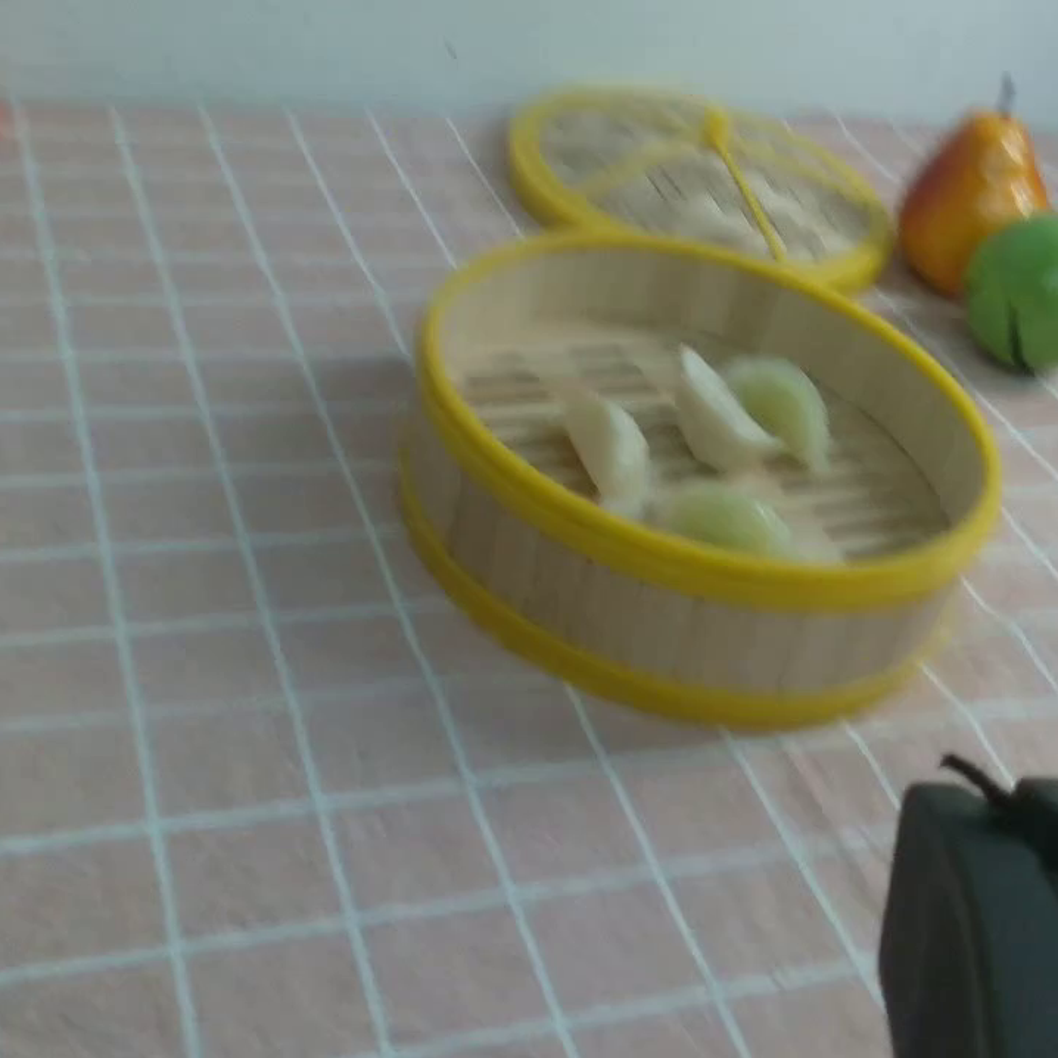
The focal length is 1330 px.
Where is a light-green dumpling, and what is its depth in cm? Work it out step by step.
Location: (713, 513)
Edge pixels: (661, 500), (789, 532)
Span in the image = sqrt((789 - 661)**2 + (532 - 500)**2) = 132 px
True span ~ 4.6 cm
Distance from the camera = focal length * true span / span in the image = 1330 * 4.6 / 132 = 46.3 cm
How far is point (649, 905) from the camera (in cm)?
39.1
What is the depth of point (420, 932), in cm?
36.7
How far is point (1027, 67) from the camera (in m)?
0.93
